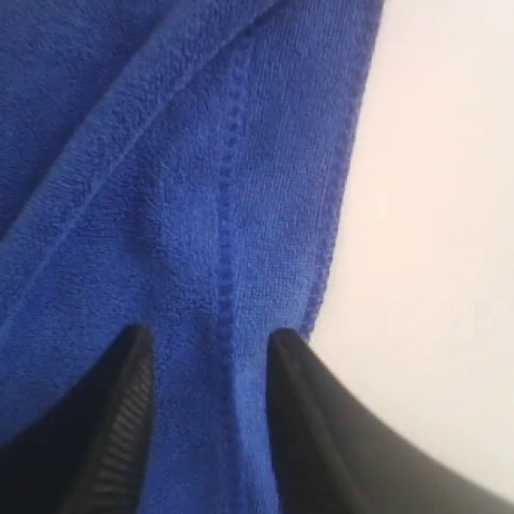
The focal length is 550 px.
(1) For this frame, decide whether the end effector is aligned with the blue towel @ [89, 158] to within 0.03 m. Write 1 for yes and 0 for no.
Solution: 0
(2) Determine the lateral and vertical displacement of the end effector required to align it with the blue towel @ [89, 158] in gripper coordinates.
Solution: 0.031 m left and 0.037 m up
